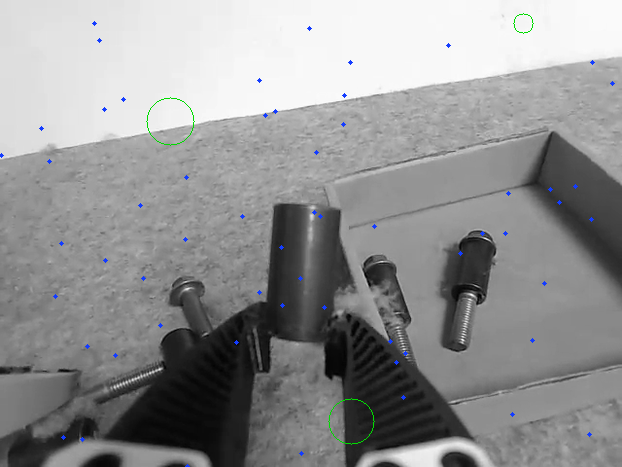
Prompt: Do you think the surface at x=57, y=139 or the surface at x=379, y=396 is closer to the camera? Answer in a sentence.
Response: The nearer to the camera, of the surface at x=57, y=139 and the surface at x=379, y=396, is the surface at x=379, y=396.

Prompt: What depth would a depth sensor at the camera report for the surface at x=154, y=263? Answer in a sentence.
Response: The distance between the lens and the surface at x=154, y=263 is 0.298 m.

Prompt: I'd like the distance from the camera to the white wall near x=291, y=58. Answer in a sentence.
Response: The distance from the camera to the white wall near x=291, y=58 comes out to 0.411 m.

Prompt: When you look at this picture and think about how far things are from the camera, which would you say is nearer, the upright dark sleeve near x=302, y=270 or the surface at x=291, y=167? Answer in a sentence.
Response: Of the upright dark sleeve near x=302, y=270 and the surface at x=291, y=167, the camera is closer to the upright dark sleeve near x=302, y=270.

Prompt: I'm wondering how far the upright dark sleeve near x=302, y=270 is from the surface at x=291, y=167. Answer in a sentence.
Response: Going straight from the surface at x=291, y=167 to the upright dark sleeve near x=302, y=270 covers 0.250 m.

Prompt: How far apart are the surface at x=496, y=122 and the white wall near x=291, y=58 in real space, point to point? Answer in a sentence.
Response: The direct distance between the surface at x=496, y=122 and the white wall near x=291, y=58 works out to 0.193 m.

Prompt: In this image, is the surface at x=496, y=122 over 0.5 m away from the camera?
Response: No.

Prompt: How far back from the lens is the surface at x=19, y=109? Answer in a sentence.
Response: The surface at x=19, y=109 has a depth from the camera of 0.418 m.

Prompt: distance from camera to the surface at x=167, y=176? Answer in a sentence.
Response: From the viewpoint of this photo, the surface at x=167, y=176 is 0.379 m away.

